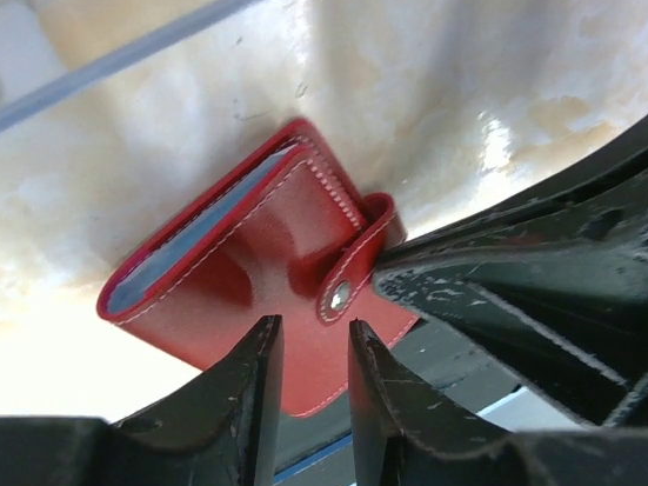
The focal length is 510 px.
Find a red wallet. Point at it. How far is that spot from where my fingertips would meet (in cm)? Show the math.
Where the fingertips would meet: at (311, 333), depth ≈ 14.9 cm
Red wallet: at (267, 250), depth ≈ 14.8 cm
Ahead = object depth − fingertip depth = 14.8 − 14.9 = -0.1 cm
Right of the fingertips ≈ -1.3 cm
Down from the fingertips ≈ -2.4 cm
Straight-line distance = √(ahead² + right² + down²) = √((-0.1)² + (-1.3)² + (-2.4)²) = 2.7 cm
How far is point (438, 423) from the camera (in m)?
0.075
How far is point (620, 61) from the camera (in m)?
0.179
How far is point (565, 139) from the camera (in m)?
0.194
